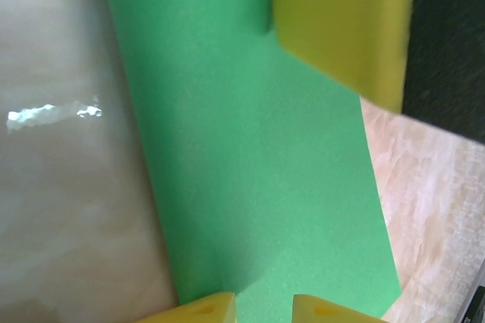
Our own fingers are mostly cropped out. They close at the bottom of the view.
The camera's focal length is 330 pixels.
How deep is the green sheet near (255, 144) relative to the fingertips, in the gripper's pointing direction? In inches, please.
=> 0.8 in
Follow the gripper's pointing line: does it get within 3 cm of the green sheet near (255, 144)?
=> no
